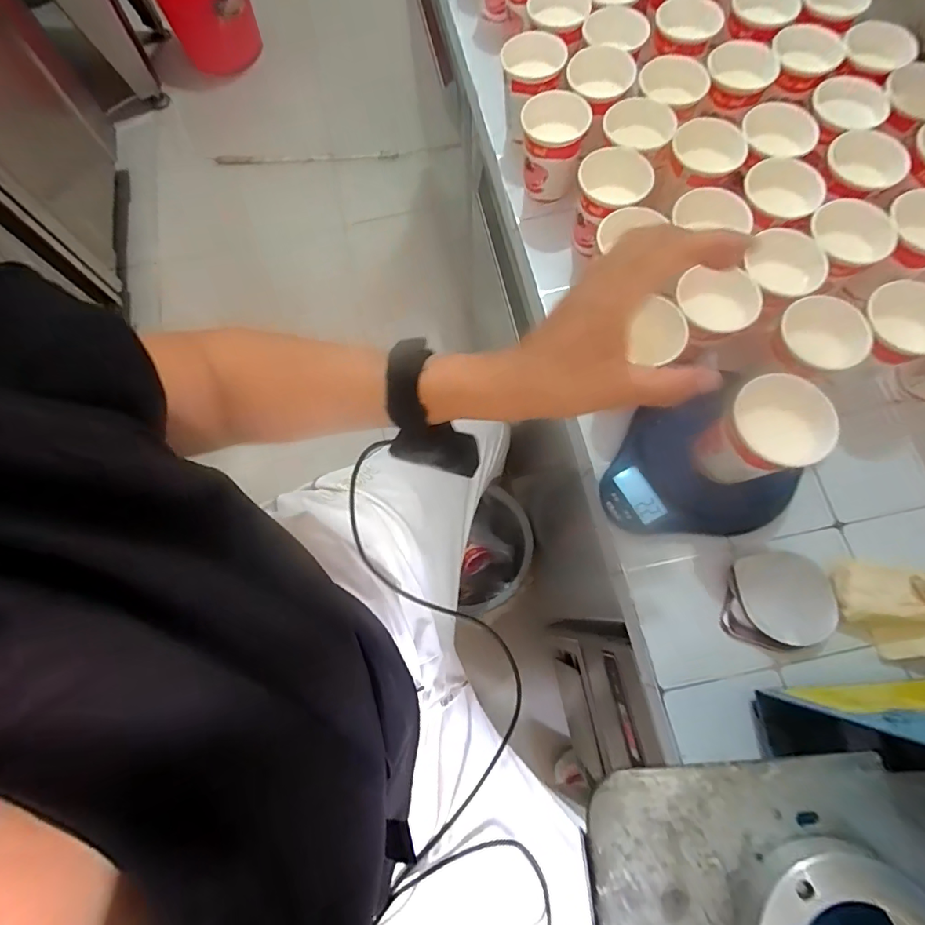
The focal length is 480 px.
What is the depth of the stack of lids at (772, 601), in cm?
40.0
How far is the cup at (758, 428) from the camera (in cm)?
36.7
